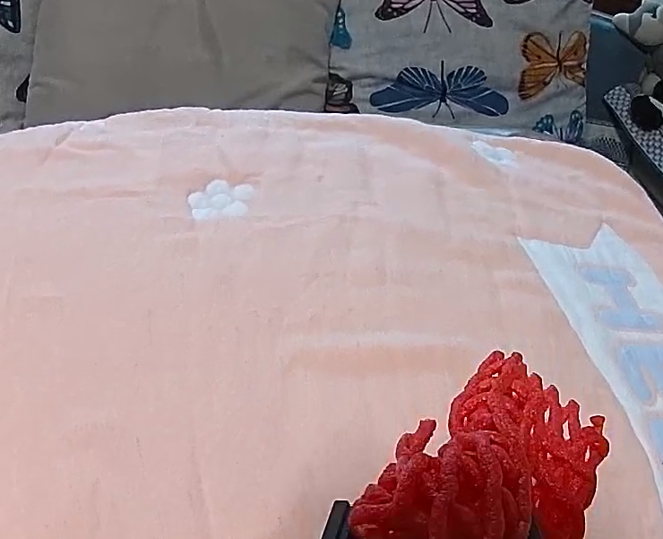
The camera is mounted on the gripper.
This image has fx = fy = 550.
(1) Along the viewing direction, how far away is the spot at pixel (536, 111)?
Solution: Close to 105.7 cm.
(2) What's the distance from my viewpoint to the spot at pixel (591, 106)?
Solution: Roughly 119.1 cm from the viewpoint.
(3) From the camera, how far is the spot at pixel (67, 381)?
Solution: Approximately 21.5 cm.
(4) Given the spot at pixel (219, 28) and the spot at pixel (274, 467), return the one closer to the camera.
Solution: The spot at pixel (274, 467) is closest.
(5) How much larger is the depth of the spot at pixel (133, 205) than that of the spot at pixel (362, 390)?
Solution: The spot at pixel (133, 205) sits 10.0 cm further back.
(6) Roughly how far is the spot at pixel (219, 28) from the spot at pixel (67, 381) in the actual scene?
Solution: My estimate is 86.1 cm.
